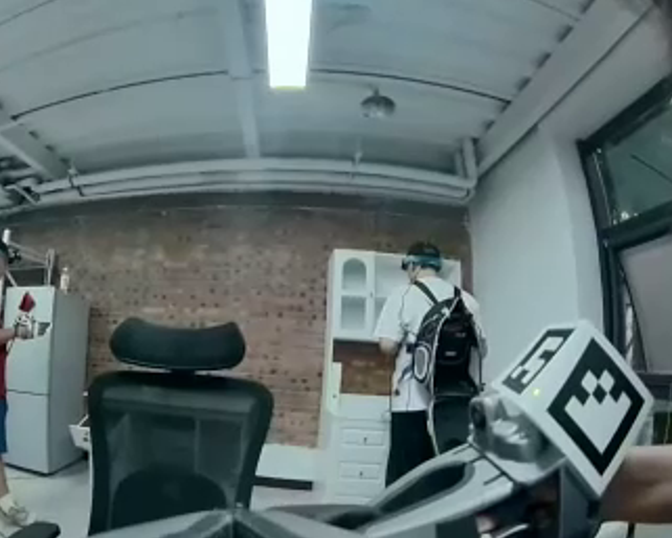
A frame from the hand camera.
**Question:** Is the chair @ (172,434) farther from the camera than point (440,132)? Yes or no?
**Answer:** No.

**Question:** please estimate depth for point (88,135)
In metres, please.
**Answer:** 2.20 m.

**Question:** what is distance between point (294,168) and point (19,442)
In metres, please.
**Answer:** 3.04 m.

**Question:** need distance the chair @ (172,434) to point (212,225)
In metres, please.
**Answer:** 2.25 m.

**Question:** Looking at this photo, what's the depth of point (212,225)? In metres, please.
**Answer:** 2.67 m.

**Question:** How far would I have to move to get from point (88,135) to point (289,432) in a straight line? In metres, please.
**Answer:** 3.10 m.

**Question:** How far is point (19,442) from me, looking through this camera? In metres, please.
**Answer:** 1.30 m.

